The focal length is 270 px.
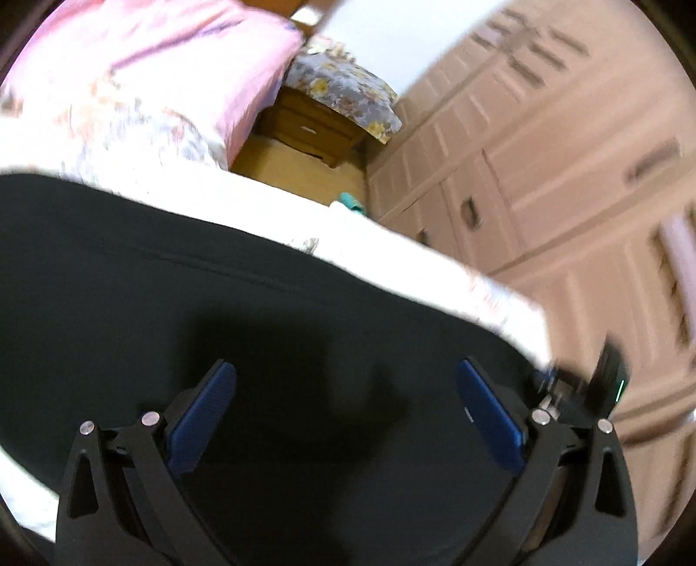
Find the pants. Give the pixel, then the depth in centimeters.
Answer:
(218, 305), 15.9 centimeters

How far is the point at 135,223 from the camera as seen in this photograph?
0.462 ft

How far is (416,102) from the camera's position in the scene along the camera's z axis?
3.520 ft

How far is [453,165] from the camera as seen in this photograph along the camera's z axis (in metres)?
0.81

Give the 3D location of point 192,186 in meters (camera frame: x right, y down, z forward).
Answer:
(-0.119, -0.078, 0.172)

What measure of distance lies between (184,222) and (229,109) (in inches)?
15.65

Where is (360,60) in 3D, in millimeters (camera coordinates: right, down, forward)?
(75, -1208, 1044)

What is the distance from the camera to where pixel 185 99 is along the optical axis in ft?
1.04

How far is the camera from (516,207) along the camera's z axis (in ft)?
1.90

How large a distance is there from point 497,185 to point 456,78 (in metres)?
0.67

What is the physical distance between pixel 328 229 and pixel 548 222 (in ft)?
1.88

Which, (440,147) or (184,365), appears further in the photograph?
(440,147)

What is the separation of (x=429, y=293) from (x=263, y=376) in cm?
18.9

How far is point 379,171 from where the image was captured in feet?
4.04

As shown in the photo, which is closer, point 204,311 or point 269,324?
point 204,311

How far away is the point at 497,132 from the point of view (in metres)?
0.65

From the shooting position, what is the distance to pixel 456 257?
73.3 cm

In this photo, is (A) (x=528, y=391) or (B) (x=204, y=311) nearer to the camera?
(B) (x=204, y=311)
